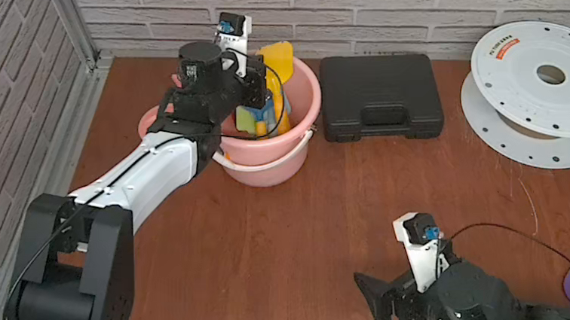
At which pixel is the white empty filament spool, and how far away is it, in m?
(550, 96), 1.038 m
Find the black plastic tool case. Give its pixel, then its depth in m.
(387, 93), 1.102 m
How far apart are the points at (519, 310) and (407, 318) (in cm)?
14.0
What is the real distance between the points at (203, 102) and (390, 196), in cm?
44.3
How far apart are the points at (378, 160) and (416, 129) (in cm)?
9.5
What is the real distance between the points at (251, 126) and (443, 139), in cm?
38.3
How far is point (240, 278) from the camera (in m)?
0.908
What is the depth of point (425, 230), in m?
0.658
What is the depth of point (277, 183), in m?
1.002
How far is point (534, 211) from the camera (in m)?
0.987
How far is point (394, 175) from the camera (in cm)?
103.9
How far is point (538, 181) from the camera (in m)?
1.034
